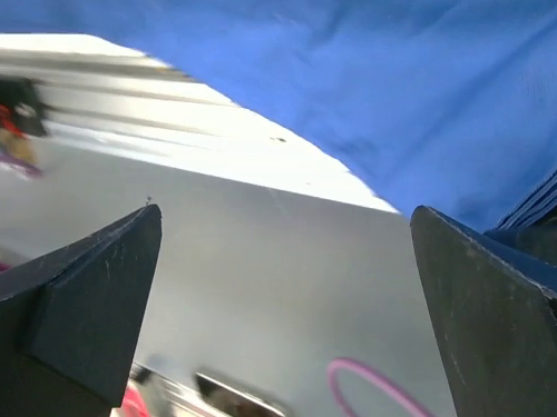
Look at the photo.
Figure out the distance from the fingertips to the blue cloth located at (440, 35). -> 6.3 inches
